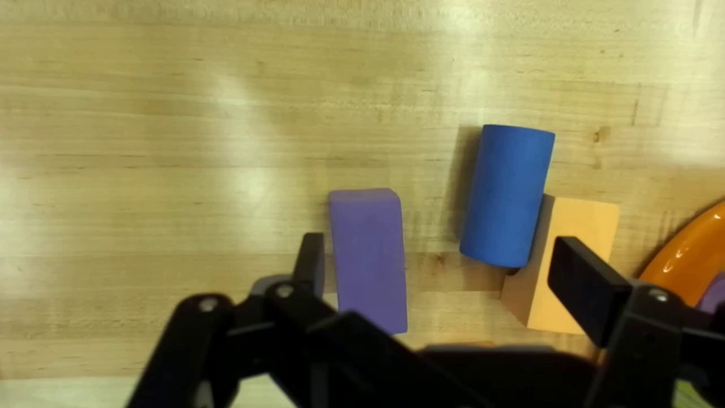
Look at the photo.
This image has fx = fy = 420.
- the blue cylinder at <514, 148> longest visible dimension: 2.9in.
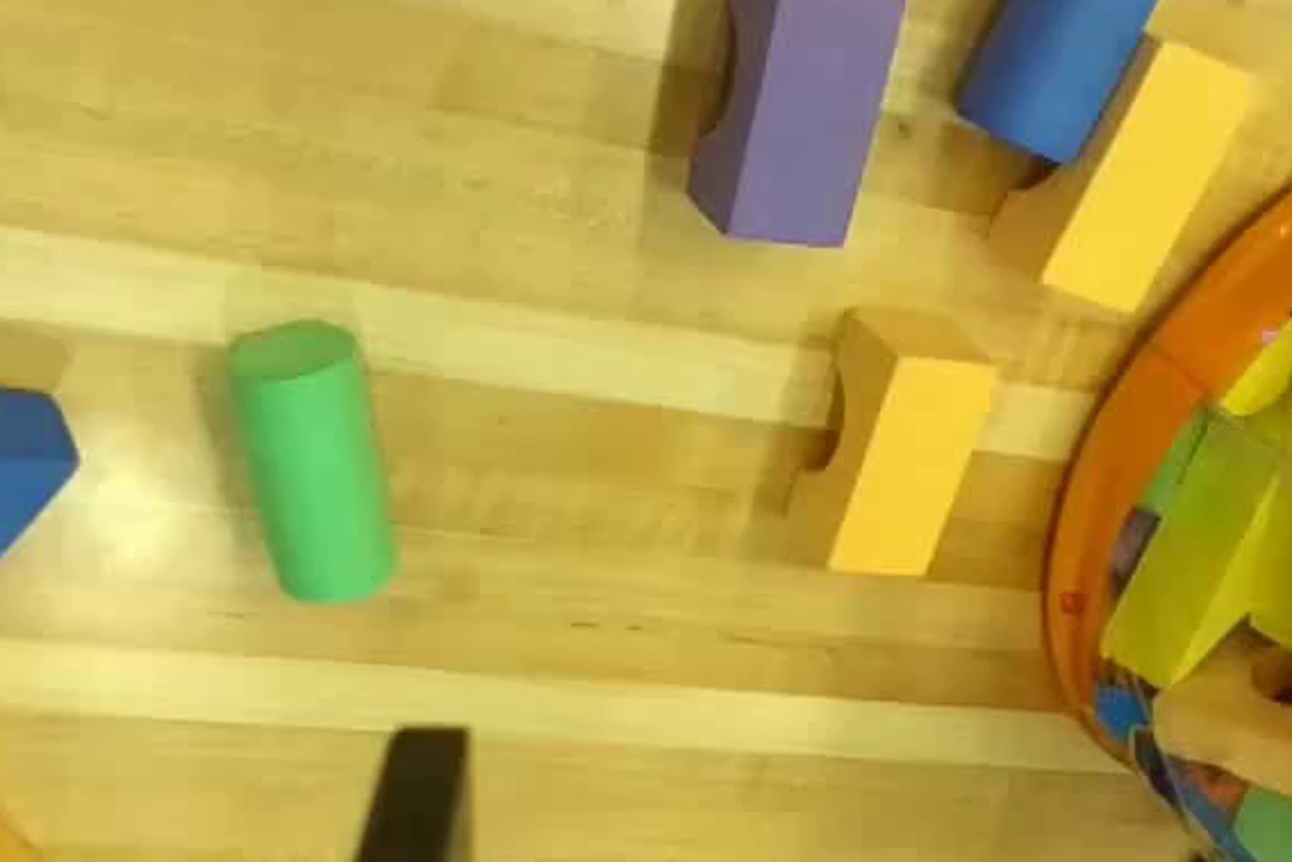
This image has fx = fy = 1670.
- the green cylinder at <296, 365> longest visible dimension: 3.2in.
